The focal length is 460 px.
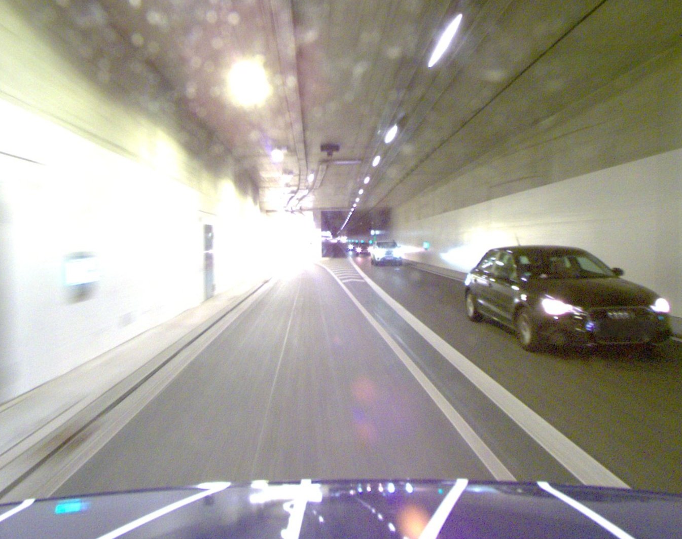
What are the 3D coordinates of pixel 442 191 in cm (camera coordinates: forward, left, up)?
(2621, -555, 439)

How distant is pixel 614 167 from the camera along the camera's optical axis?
34.1 ft

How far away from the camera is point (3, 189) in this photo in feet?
14.2

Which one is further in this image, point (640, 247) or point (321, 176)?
point (321, 176)

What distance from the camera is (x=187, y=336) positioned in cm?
851

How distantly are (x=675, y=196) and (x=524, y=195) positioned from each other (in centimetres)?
649

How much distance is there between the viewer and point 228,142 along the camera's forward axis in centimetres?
1479

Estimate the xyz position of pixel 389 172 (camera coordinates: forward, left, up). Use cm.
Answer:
(2198, -219, 462)

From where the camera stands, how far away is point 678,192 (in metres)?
8.58

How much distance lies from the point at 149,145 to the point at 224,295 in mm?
7283

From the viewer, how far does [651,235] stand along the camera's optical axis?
30.6 ft

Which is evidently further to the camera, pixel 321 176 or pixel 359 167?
pixel 321 176

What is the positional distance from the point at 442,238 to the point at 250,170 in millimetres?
11492

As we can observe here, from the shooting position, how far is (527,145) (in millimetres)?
14836

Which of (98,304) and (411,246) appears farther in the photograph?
(411,246)

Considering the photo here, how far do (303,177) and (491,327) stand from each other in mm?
16053

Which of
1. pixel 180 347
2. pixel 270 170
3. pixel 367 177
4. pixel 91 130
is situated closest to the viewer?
pixel 91 130

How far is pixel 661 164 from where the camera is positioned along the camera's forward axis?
8997 mm

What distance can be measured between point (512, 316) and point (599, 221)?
5411 mm

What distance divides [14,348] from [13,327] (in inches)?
8.8

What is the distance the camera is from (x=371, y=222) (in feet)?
260

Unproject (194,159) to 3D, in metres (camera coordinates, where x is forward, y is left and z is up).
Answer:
(11.69, 3.85, 2.87)

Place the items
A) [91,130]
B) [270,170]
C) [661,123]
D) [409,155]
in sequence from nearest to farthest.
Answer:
1. [91,130]
2. [661,123]
3. [409,155]
4. [270,170]
